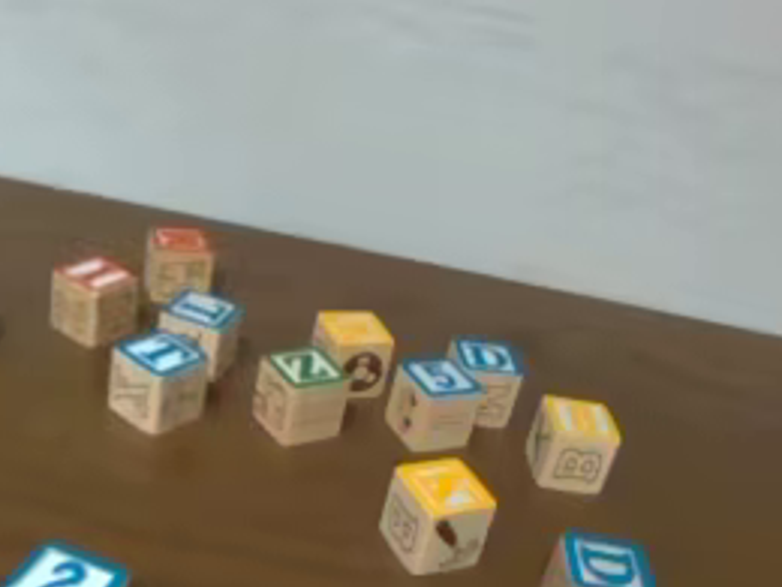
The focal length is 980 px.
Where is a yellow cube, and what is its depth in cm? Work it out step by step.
Location: (440, 510)
Endpoints: (383, 516), (491, 516)
Size in pixels = 491 - 383 = 108 px
True size ~ 4.1 cm
Depth = focal length * true size / size in pixels = 980 * 4.1 / 108 = 37.2 cm
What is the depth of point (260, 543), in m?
0.367
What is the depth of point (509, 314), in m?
0.576
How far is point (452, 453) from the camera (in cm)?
44.1
